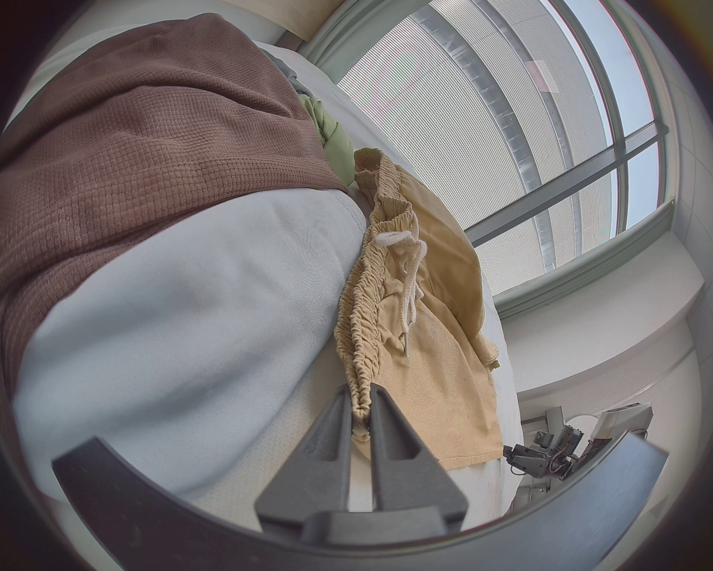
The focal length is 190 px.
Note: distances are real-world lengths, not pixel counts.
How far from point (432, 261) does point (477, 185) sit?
1.302 meters

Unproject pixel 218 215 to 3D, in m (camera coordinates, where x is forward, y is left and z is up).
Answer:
(0.063, 0.054, 0.028)

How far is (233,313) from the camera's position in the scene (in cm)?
6.5

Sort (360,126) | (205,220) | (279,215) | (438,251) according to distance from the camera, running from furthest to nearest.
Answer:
(360,126), (438,251), (279,215), (205,220)

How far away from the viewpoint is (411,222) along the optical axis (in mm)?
159

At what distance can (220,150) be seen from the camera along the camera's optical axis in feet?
0.214

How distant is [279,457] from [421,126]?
52.90 inches

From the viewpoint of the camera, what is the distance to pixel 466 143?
0.898 metres

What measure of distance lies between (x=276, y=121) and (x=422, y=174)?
1251 millimetres

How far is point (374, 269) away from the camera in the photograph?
134 mm

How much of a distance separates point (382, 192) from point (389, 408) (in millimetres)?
173

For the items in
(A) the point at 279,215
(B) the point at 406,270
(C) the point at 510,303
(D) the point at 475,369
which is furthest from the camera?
(C) the point at 510,303

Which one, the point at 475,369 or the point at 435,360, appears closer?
the point at 435,360

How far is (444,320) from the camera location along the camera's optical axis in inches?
10.01

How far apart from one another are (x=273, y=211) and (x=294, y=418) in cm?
10.9

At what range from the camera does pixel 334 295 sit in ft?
0.363

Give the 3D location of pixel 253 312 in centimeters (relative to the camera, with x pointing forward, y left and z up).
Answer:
(7.2, 4.2, -1.1)

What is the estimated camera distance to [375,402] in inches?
2.81

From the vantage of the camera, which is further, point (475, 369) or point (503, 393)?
point (503, 393)

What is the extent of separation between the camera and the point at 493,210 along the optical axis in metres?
1.200

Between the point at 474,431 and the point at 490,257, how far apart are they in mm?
1550

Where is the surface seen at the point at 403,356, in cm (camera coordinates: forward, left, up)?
(15.7, -4.0, -6.1)

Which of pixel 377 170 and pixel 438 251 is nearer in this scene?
pixel 377 170
